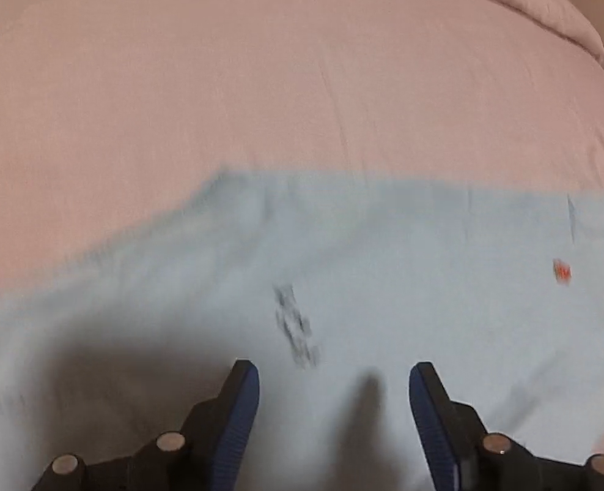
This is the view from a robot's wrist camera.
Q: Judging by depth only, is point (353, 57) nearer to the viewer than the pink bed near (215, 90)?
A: no
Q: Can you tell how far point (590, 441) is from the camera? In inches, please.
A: Its depth is about 6 inches.
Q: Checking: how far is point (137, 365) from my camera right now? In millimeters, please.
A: Close to 120 millimeters.
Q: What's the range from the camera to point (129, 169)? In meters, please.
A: Estimated at 0.17 meters.
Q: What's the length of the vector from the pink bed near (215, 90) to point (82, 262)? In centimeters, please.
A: Somewhere around 13 centimeters.
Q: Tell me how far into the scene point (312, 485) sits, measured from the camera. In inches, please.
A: Approximately 5 inches.
